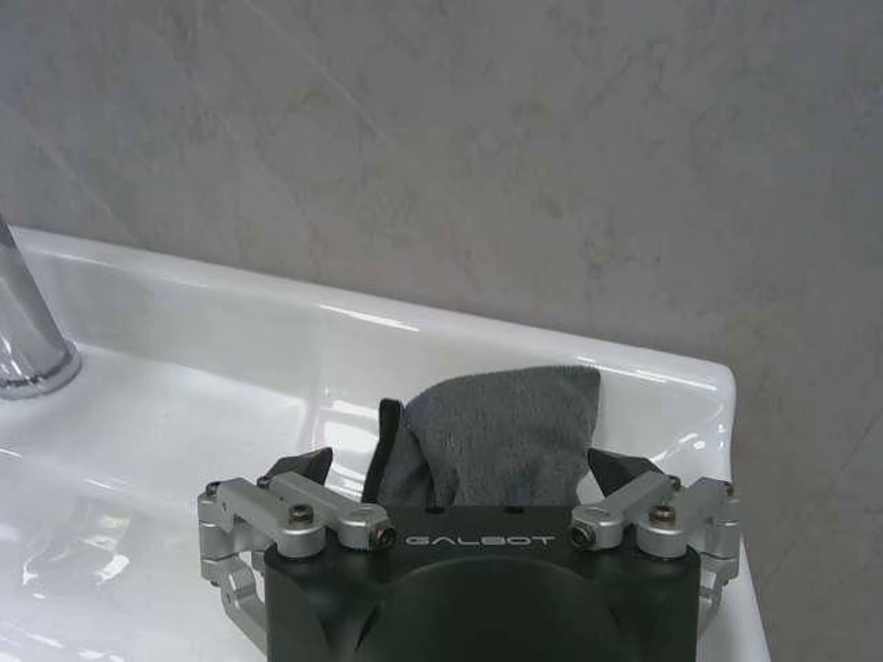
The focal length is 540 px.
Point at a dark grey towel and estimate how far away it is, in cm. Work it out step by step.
Location: (500, 432)
Edge pixels: (384, 437), (592, 437)
Size in pixels = 592 − 384 = 208 px
Actual size ≈ 9.8 cm
Distance = focal length × actual size / size in pixels = 540 × 9.8 / 208 = 25.4 cm
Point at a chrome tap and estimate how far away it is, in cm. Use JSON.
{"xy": [28, 346], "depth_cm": 31.1}
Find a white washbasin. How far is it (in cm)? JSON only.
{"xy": [209, 324], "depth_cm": 32.2}
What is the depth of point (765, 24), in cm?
20.0
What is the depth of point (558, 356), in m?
0.277
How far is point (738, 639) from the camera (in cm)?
18.2
